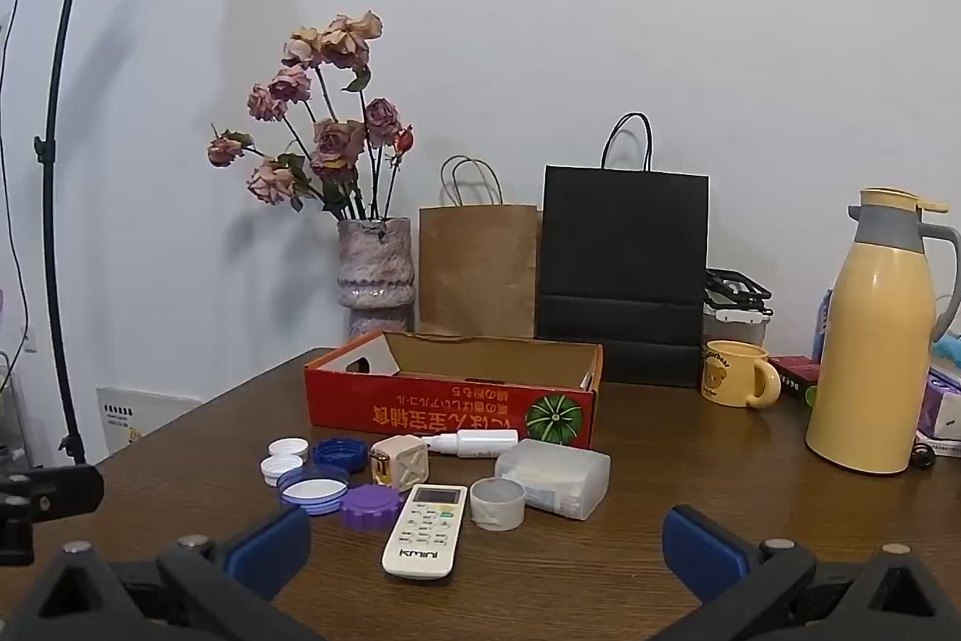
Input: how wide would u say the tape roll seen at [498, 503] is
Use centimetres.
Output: About 4.4 cm
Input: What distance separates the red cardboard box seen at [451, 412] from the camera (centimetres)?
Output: About 57.5 cm
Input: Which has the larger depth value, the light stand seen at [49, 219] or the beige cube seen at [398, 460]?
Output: The light stand
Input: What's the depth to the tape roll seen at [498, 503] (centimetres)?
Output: About 41.2 cm
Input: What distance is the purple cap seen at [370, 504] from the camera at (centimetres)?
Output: About 41.8 cm
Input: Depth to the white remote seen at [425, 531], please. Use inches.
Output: About 14.8 in
